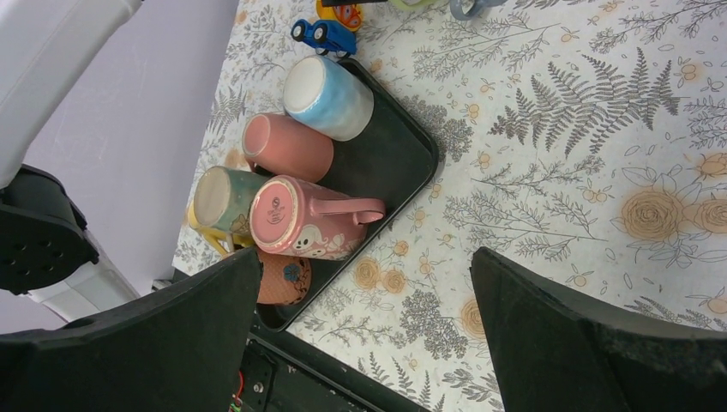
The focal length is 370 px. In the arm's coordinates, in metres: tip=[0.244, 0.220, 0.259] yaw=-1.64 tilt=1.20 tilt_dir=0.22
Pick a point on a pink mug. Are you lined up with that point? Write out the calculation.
Pink mug: at (309, 221)
Going straight down, the gripper lands at: (527, 278)
Gap right in the picture ≈ -0.184 m
Gap up in the picture ≈ 0.059 m
Picture right, in the arm's axes = (cos(yaw), sin(yaw)) = (cos(-1.64), sin(-1.64)) = (-0.069, -0.998)
Picture up, in the arm's axes = (-sin(yaw), cos(yaw)) = (0.998, -0.069)
Move = gap right × picture right + gap up × picture up = -0.184 × (-0.069, -0.998) + 0.059 × (0.998, -0.069) = (0.072, 0.180) m
Target = tip + move = (0.244, 0.220) + (0.072, 0.180) = (0.316, 0.400) m
Length of the move = √(0.072² + 0.180²) = 0.194 m
Lined up (within 0.02 m)? 0.194 ≥ 0.02, so no
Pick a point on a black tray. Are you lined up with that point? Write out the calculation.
Black tray: at (385, 160)
Going straight down, the gripper lands at: (527, 278)
Gap right in the picture ≈ -0.155 m
Gap up in the picture ≈ 0.150 m
Picture right, in the arm's axes = (cos(yaw), sin(yaw)) = (cos(-1.64), sin(-1.64)) = (-0.069, -0.998)
Picture up, in the arm's axes = (-sin(yaw), cos(yaw)) = (0.998, -0.069)
Move = gap right × picture right + gap up × picture up = -0.155 × (-0.069, -0.998) + 0.150 × (0.998, -0.069) = (0.160, 0.144) m
Target = tip + move = (0.244, 0.220) + (0.160, 0.144) = (0.404, 0.364) m
Length of the move = √(0.160² + 0.144²) = 0.215 m
Lined up (within 0.02 m)? 0.215 ≥ 0.02, so no
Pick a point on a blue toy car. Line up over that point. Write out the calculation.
Blue toy car: at (324, 34)
Going straight down, the gripper lands at: (527, 278)
Gap right in the picture ≈ -0.209 m
Gap up in the picture ≈ 0.321 m
Picture right, in the arm's axes = (cos(yaw), sin(yaw)) = (cos(-1.64), sin(-1.64)) = (-0.069, -0.998)
Picture up, in the arm's axes = (-sin(yaw), cos(yaw)) = (0.998, -0.069)
Move = gap right × picture right + gap up × picture up = -0.209 × (-0.069, -0.998) + 0.321 × (0.998, -0.069) = (0.335, 0.186) m
Target = tip + move = (0.244, 0.220) + (0.335, 0.186) = (0.579, 0.406) m
Length of the move = √(0.335² + 0.186²) = 0.383 m
Lined up already (within 0.02 m)? 0.383 ≥ 0.02, so no
